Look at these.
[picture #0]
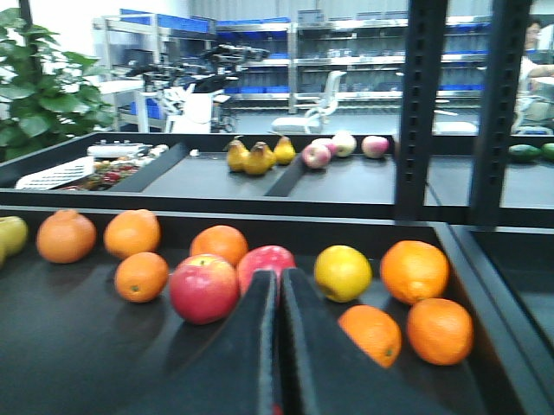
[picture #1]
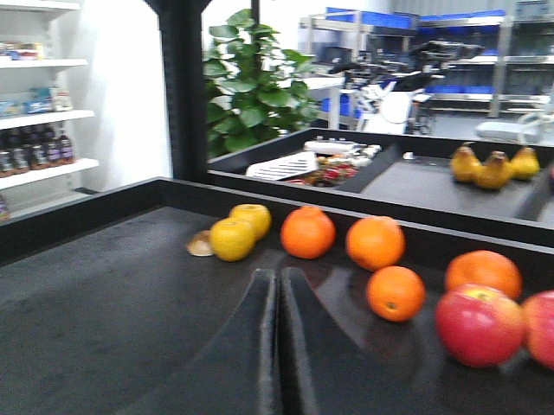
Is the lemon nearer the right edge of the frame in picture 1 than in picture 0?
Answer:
No.
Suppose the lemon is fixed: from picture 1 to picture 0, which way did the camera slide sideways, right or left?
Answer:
Left.
